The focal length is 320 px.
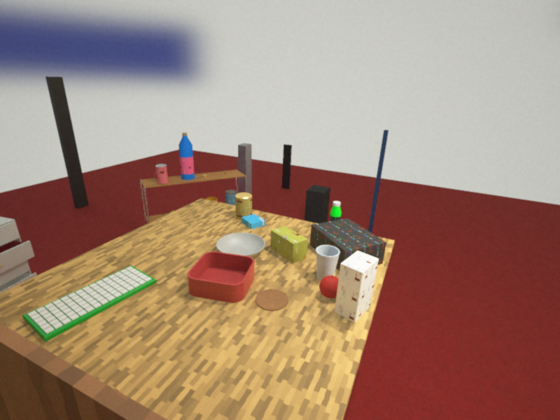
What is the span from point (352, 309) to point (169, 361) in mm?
463

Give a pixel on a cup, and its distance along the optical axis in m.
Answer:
[326,262], 0.978 m

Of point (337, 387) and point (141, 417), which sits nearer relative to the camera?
point (141, 417)

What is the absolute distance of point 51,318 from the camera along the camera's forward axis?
79.9cm

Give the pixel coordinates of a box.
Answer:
(289, 244)

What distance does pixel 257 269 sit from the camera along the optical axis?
3.509 feet

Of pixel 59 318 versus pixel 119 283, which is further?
pixel 119 283

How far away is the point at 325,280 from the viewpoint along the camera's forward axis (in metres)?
0.923

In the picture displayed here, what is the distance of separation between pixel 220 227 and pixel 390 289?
5.502 feet

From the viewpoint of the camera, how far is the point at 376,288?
0.991m

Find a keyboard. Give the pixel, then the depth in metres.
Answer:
(87,302), 0.862 metres

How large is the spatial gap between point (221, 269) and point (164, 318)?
25.9 cm

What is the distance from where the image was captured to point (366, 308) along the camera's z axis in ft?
2.917

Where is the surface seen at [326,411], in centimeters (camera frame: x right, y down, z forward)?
(9.0, 39.1, 61.7)

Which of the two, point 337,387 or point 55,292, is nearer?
point 337,387

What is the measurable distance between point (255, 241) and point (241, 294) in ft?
1.066

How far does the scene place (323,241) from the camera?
1143mm

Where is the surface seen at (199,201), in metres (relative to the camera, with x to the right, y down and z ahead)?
(-0.413, -0.045, 1.635)

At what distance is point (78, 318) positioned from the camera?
806 millimetres

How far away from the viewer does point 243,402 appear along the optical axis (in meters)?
0.626
